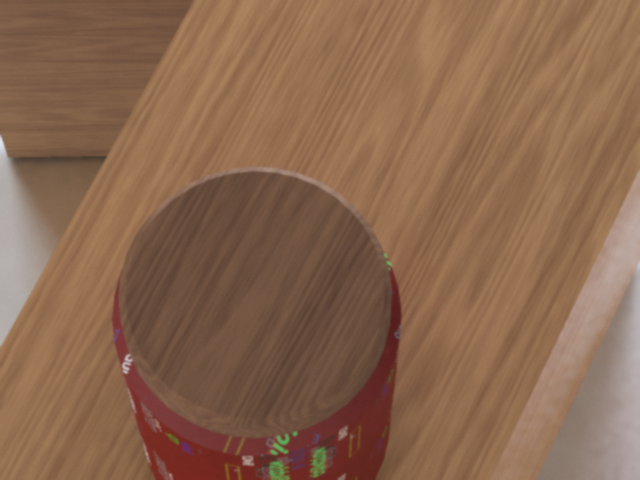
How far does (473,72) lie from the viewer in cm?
80.0

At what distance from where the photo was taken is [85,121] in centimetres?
138.5

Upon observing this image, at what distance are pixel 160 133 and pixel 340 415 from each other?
0.611ft

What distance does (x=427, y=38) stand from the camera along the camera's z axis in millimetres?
804

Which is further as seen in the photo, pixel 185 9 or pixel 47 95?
pixel 47 95

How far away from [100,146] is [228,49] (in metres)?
0.63

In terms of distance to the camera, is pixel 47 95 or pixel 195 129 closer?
pixel 195 129

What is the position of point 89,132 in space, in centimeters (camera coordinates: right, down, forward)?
(-13.4, -6.2, 140.1)

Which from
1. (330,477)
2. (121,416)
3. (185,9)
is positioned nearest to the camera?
(330,477)

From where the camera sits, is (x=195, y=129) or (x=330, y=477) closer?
(x=330, y=477)

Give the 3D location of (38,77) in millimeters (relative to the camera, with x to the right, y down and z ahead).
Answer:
(-154, -89, 1322)

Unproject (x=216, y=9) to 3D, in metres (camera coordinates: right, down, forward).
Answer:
(-0.035, -0.077, 0.807)

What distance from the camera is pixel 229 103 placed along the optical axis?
31.35 inches

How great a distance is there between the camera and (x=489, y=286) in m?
0.78

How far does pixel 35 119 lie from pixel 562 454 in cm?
35.8

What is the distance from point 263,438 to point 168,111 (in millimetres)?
192

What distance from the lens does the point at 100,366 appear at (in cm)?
76.7

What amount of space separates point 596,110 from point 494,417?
11.0 centimetres

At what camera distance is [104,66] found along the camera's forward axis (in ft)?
4.30

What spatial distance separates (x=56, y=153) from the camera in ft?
4.70

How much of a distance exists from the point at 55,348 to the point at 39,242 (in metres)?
0.66

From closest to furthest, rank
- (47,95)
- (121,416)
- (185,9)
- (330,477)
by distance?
(330,477) < (121,416) < (185,9) < (47,95)

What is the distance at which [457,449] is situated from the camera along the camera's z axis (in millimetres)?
758
